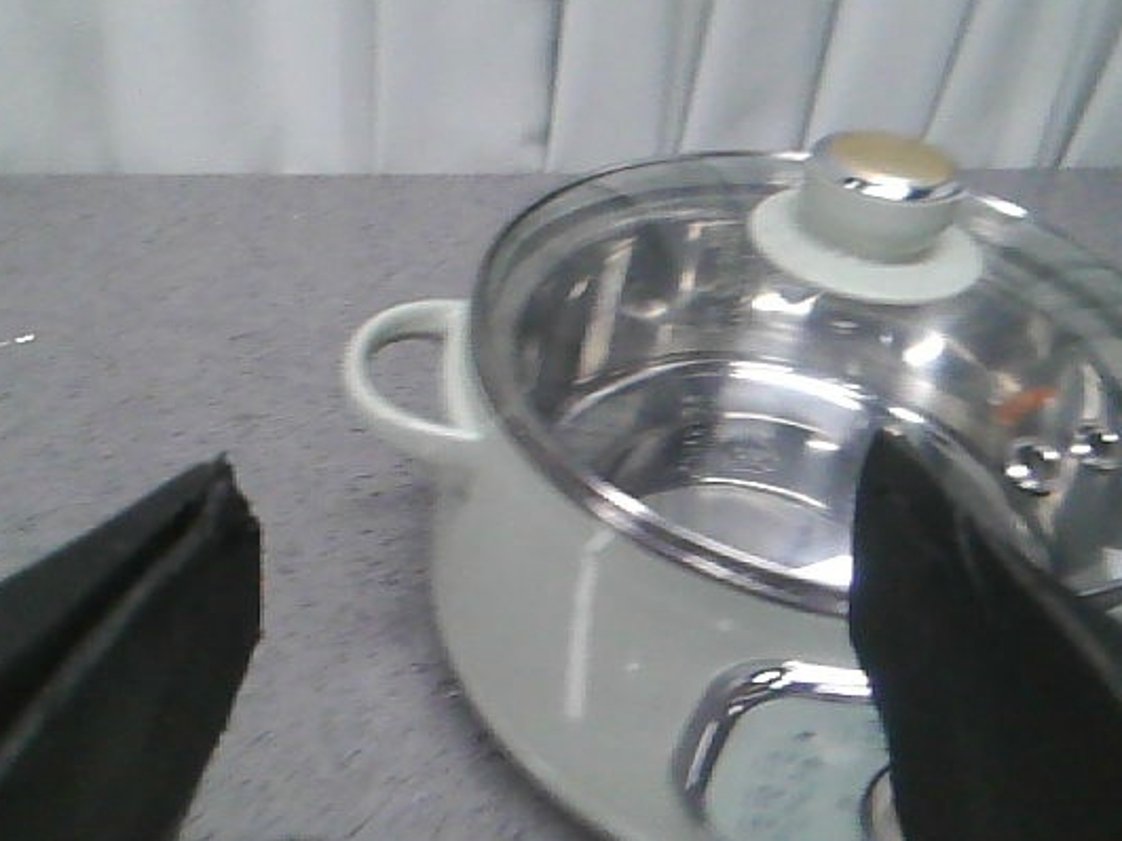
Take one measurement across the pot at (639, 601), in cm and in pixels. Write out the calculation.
Actual span ≈ 26.9 cm
Edges: (496, 733), (1002, 202)
Span in the image = √((1002 - 496)² + (733 - 202)²) = 733 px
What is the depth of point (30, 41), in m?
0.596
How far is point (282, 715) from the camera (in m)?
0.348
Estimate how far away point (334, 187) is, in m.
0.665
